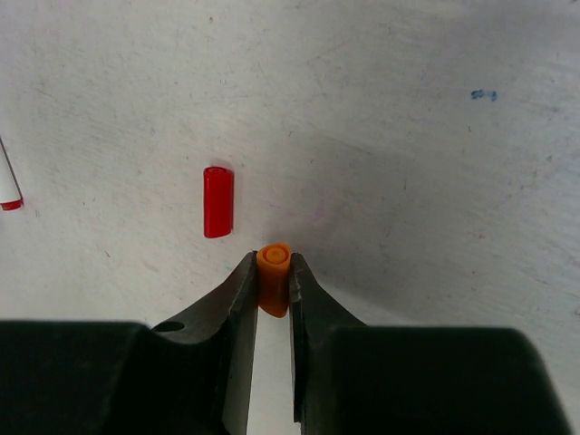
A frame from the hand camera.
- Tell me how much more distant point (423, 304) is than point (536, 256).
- Point (423, 304) sits 25mm further back.
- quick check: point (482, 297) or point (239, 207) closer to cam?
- It's point (482, 297).
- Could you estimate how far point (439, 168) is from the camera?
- 116mm from the camera.
